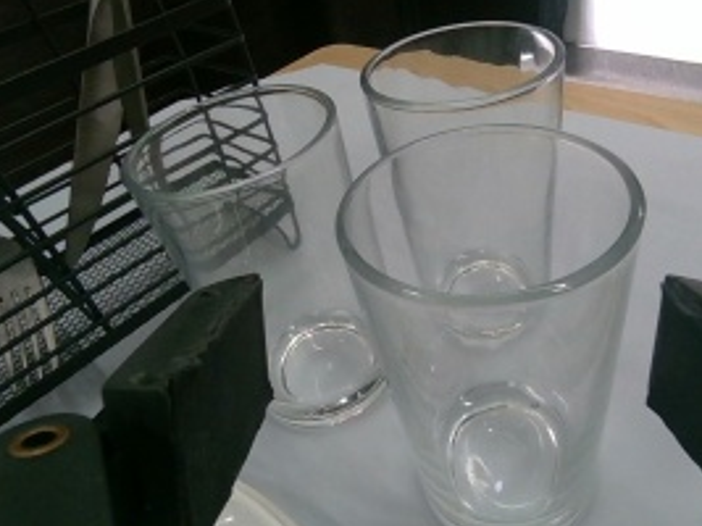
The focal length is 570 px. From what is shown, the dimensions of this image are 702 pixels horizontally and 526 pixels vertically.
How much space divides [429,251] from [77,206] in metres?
0.181

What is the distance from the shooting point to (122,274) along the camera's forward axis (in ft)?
0.877

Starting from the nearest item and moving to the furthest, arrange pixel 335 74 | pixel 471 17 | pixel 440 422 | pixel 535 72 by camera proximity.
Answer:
pixel 440 422 < pixel 535 72 < pixel 335 74 < pixel 471 17

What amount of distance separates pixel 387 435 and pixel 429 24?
140.9cm

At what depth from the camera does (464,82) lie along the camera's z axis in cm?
19.9

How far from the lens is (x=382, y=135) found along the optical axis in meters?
0.178

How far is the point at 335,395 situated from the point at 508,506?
75 millimetres

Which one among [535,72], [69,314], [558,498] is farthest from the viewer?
[69,314]

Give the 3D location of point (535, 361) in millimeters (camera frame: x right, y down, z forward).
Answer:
(35, 19, 106)

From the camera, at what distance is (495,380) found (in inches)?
4.37

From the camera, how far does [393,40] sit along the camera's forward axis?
1.489 m

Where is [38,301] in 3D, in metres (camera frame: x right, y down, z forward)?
(-0.125, 0.016, 0.241)

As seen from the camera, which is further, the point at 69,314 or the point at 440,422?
the point at 69,314

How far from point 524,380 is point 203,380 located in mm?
64

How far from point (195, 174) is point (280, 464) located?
106mm

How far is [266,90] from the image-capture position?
19.1cm

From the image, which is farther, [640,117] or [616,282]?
[640,117]

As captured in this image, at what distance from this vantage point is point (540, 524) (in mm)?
159

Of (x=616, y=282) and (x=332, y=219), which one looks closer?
(x=616, y=282)

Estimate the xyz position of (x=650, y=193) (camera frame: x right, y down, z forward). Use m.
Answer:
(0.150, -0.035, 0.273)

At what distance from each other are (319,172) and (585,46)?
1875 millimetres

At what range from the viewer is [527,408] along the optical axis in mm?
118

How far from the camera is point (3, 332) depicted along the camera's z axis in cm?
24.0
